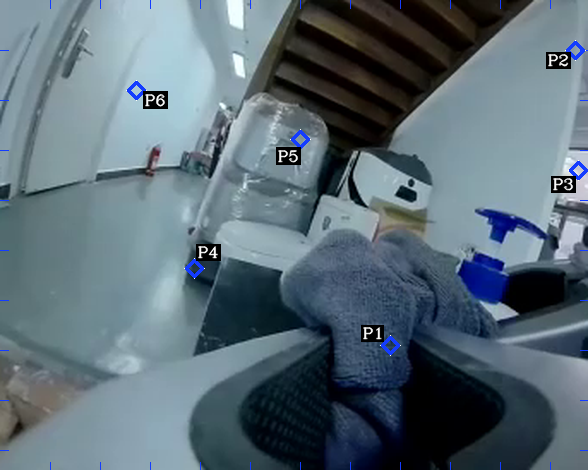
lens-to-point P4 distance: 1.42 metres.
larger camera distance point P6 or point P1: Point P6.
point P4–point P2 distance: 2.40 metres.
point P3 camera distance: 3.64 metres.
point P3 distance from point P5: 7.02 metres.
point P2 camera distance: 0.62 metres.
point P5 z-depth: 1.37 metres.
